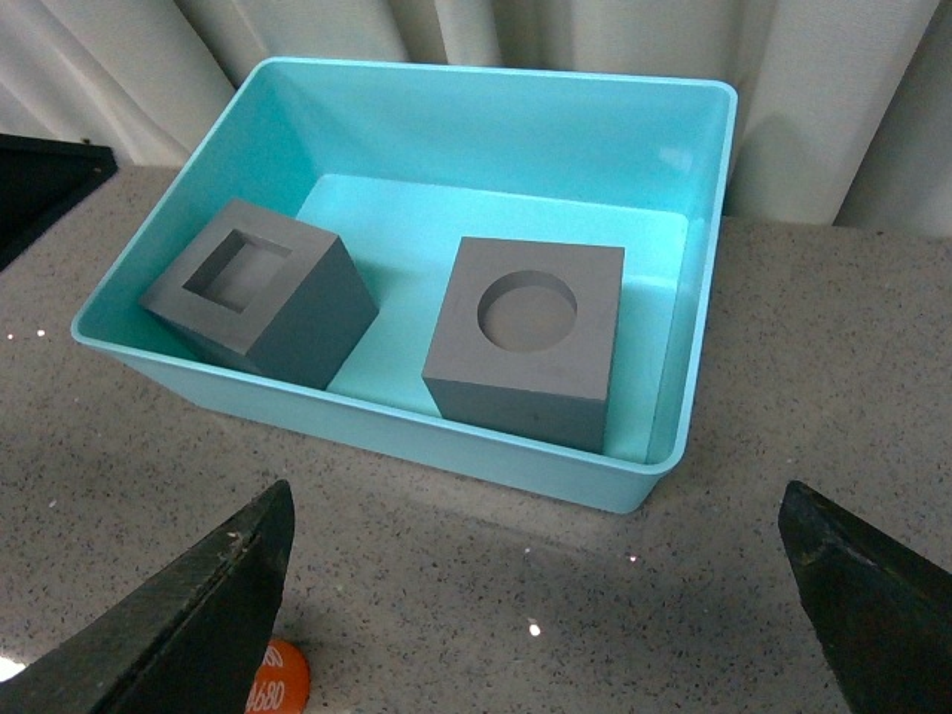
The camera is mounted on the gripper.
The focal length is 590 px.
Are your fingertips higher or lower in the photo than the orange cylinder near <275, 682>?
Higher

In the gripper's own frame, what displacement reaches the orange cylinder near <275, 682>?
10.4 cm to the left / 20.0 cm down / 8.9 cm forward

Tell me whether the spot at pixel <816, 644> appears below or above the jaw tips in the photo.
Below

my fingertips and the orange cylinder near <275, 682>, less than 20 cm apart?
No

